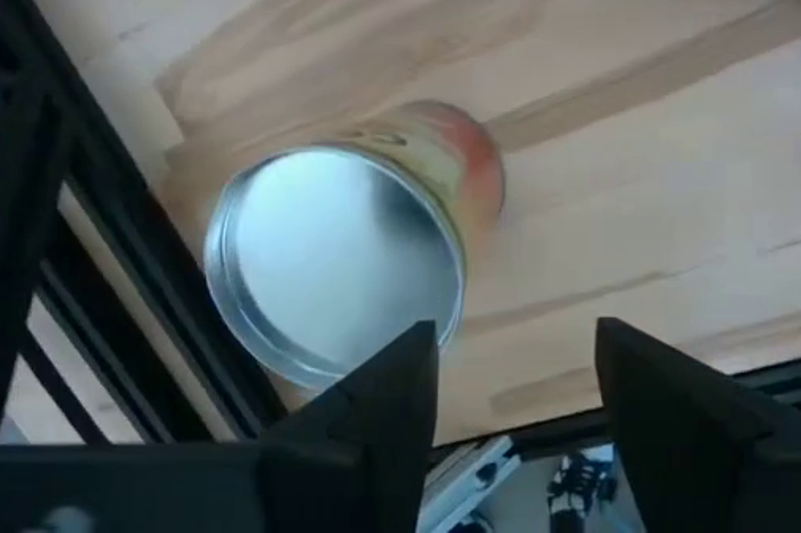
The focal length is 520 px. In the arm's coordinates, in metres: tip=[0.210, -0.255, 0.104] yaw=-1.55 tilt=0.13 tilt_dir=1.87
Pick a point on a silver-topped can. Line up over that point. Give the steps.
Silver-topped can: at (352, 224)
Spot straight below the gripper: (528, 195)
Offset right in the picture: about -0.043 m
Offset up in the picture: about 0.018 m, after correcting for the viewing angle (in raw pixels, the point is below the landing spot)
Picture right, in the arm's axes = (cos(yaw), sin(yaw)) = (cos(-1.55), sin(-1.55)) = (0.021, -1.000)
Picture up, in the arm's axes = (-sin(yaw), cos(yaw)) = (1.000, 0.021)
Move = offset right * picture right + offset up * picture up = -0.043 * (0.021, -1.000) + 0.018 * (1.000, 0.021) = (0.017, 0.043) m
New position = tip + move = (0.210, -0.255) + (0.017, 0.043) = (0.227, -0.212) m
Length of the move = sqrt(0.017^2 + 0.043^2) = 0.046 m
Lined up before the move (within 0.02 m)? 0.046 >= 0.02, so no
